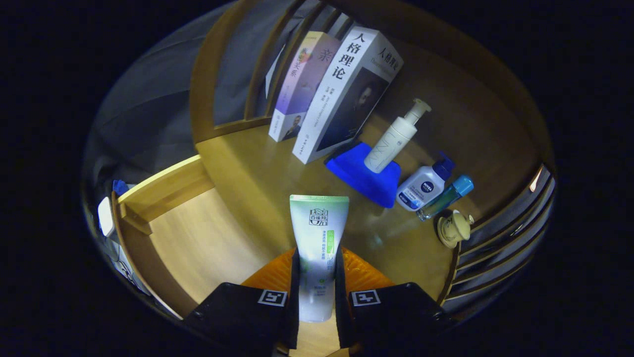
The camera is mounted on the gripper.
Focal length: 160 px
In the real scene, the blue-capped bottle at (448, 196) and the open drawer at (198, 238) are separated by 45.6 cm, point to point.
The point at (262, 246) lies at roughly 16.1 cm from the camera.
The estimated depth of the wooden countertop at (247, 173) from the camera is 21.8 cm.
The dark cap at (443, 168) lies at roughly 19.7 cm from the camera.
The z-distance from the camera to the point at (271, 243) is 16.7 cm.
